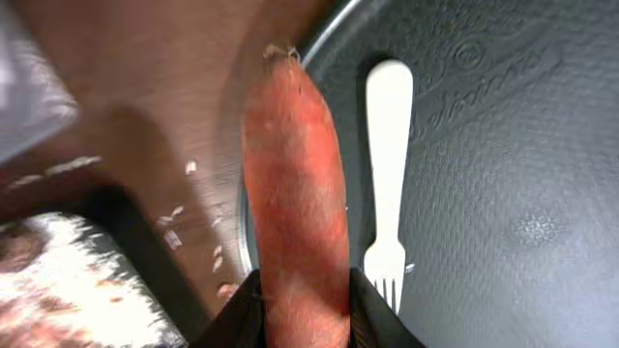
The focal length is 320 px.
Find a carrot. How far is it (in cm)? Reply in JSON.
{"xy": [291, 146], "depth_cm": 7.1}
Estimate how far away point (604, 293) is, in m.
0.215
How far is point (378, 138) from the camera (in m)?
0.171
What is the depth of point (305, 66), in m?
0.156
